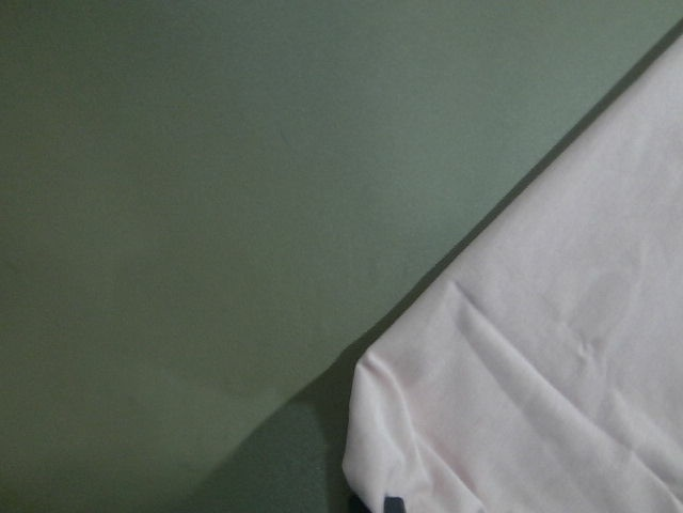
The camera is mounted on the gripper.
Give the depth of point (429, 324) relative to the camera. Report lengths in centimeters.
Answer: Roughly 19.3 cm
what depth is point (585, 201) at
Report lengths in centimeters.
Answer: Roughly 20.3 cm
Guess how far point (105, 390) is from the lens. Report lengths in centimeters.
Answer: Roughly 18.1 cm
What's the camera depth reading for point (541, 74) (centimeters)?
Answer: Roughly 20.3 cm
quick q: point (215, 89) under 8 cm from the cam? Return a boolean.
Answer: False
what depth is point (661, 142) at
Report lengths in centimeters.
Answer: Roughly 20.8 cm
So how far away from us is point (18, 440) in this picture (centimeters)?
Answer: Roughly 17.8 cm
